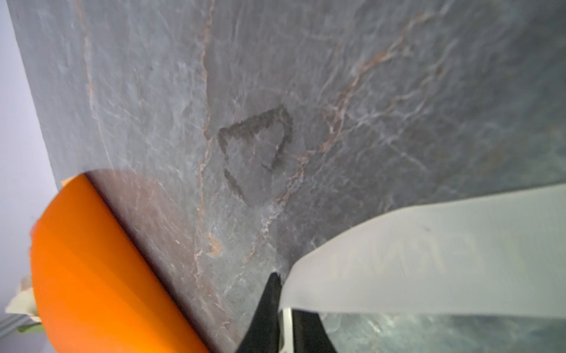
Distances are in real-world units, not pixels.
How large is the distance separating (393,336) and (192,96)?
129 millimetres

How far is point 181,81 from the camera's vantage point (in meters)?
0.096

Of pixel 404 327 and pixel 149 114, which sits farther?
pixel 149 114

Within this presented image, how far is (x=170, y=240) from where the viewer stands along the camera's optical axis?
16.3cm

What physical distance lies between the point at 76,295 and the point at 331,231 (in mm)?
230

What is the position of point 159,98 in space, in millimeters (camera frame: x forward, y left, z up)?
(110, 70, 37)

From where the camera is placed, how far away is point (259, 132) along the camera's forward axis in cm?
8.1

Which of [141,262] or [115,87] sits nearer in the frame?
[115,87]

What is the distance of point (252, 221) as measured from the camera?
0.330ft

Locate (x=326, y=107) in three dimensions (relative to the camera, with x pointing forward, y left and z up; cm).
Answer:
(6.4, -1.3, 1.9)

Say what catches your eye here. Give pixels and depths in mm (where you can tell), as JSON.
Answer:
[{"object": "orange wrap", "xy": [91, 259], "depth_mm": 183}, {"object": "ribbon", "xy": [429, 259]}]

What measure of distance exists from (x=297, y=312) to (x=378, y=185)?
0.159 ft

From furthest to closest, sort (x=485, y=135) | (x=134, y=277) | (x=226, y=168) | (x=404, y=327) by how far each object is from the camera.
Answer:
(x=134, y=277) > (x=226, y=168) > (x=404, y=327) > (x=485, y=135)

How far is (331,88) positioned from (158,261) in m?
0.219

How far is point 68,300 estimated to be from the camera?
0.167 metres

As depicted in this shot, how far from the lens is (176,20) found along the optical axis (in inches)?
3.39

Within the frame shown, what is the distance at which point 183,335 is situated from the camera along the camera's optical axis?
0.609 feet

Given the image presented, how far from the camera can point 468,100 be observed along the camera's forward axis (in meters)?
0.047
